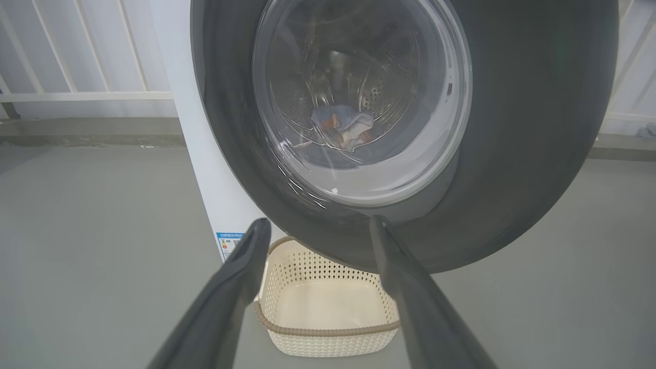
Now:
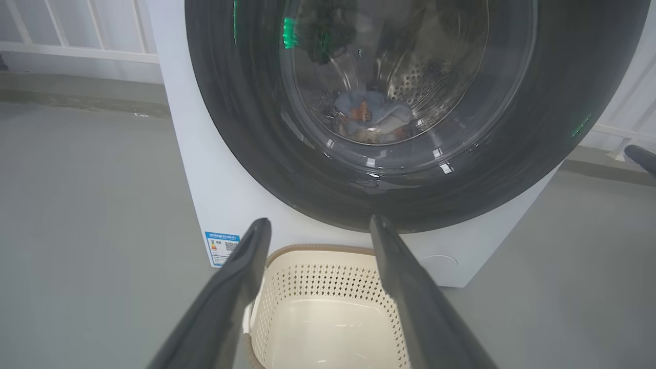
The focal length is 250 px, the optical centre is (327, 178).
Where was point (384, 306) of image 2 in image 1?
[373, 283]
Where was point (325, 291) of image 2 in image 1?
[321, 275]
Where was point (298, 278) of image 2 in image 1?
[297, 265]
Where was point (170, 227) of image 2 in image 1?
[184, 238]
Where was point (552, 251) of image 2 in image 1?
hidden
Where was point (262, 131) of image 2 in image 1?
[254, 144]
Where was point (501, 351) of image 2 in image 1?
[476, 309]
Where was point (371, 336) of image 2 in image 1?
[363, 307]
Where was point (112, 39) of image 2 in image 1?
[116, 82]
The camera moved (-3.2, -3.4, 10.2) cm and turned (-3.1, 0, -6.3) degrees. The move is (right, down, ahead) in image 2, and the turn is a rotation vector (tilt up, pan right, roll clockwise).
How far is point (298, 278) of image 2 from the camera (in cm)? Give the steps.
Match in image 1: (297, 265)
Lens distortion: small
Without the rotation = (297, 265) rotated by (3.1, 0, 6.3) degrees = (289, 246)
Disparity in y = 246 − 278 = -32 px
Pixels from centre = 246 − 178 = 68 px
Depth = (focal length × move down − pixels from centre × move ahead) / disparity = (250 × (-3.4) − 68 × 10.2) / (-32) = (-850 − 693.6) / (-32) = -1543.6 / (-32) = 48.2 cm
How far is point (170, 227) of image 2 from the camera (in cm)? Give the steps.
Match in image 1: (184, 238)
Lens distortion: small
Without the rotation = (184, 238) rotated by (3.1, 0, 6.3) degrees = (180, 208)
Disparity in y = 208 − 227 = -19 px
Pixels from centre = 208 − 178 = 30 px
Depth = (focal length × move down − pixels from centre × move ahead) / disparity = (250 × (-3.4) − 30 × 10.2) / (-19) = (-850 − 306) / (-19) = -1156 / (-19) = 60.8 cm
